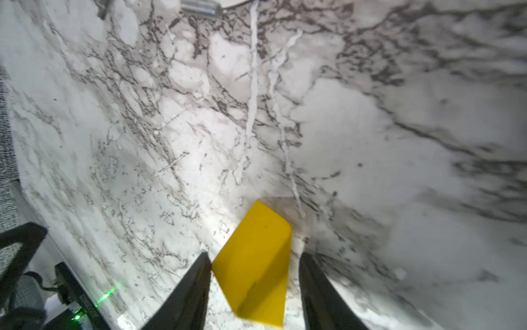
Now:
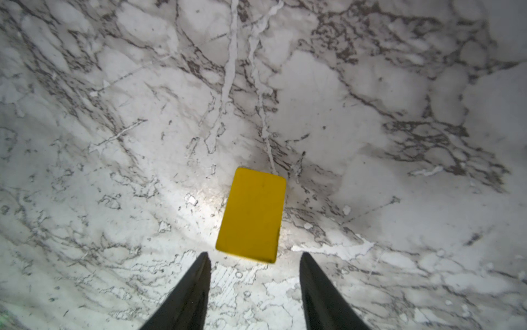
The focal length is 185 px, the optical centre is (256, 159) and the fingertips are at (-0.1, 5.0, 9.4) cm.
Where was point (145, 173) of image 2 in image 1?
[189, 198]
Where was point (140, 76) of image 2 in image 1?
[184, 117]
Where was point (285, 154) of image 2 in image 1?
[313, 193]
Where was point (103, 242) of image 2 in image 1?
[163, 249]
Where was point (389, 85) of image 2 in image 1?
[462, 109]
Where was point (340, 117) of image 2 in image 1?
[382, 153]
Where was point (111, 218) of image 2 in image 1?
[168, 231]
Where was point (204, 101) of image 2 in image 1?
[231, 136]
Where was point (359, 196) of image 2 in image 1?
[419, 259]
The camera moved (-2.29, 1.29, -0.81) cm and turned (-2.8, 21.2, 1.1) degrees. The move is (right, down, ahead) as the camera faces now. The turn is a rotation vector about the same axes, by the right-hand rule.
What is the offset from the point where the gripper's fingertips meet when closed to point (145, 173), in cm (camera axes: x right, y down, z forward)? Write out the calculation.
Match in image 1: (189, 198)
Lens distortion: small
Corrected for the turn = (189, 198) rotated by (2.8, -21.2, -1.1) degrees = (97, 199)
Parallax in x = 97 − 145 = -48 px
Pixels from centre = 97 − 256 = -159 px
Depth = (focal length × move right − pixels from centre × move ahead) ÷ parallax = (185 × (-2.29) − (-159) × (-0.81)) ÷ (-48) = (-423.65 − 128.79) ÷ (-48) = -552.44 ÷ (-48) = 11.5 cm
Right of the camera = (x − centre x) × depth ÷ focal length = (145 − 256) × 11.5 ÷ 185 = -6.9 cm
Down from the camera = (y − centre y) × depth ÷ focal length = (173 − 159) × 11.5 ÷ 185 = 0.9 cm
Offset = (right, down, depth) − fingertips = (-6.9, 0.9, 11.5) − (-0.1, 5.0, 9.4) = (-6.8, -4.1, 2.1) cm
If I closed now, would that point be between the fingertips? no
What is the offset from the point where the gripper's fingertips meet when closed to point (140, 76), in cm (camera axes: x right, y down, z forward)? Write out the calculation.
Match in image 1: (184, 117)
Lens distortion: small
Corrected for the turn = (184, 117) rotated by (2.8, -21.2, -1.1) degrees = (83, 97)
Parallax in x = 83 − 140 = -57 px
Pixels from centre = 83 − 256 = -173 px
Depth = (focal length × move right − pixels from centre × move ahead) ÷ parallax = (185 × (-2.29) − (-173) × (-0.81)) ÷ (-57) = (-423.65 − 140.13) ÷ (-57) = -563.78 ÷ (-57) = 9.9 cm
Right of the camera ≈ -6.2 cm
Down from the camera ≈ -4.1 cm
Offset = (right, down, depth) − fingertips = (-6.2, -4.1, 9.9) − (-0.1, 5.0, 9.4) = (-6.1, -9.1, 0.5) cm
If I closed now, would that point be between the fingertips? no
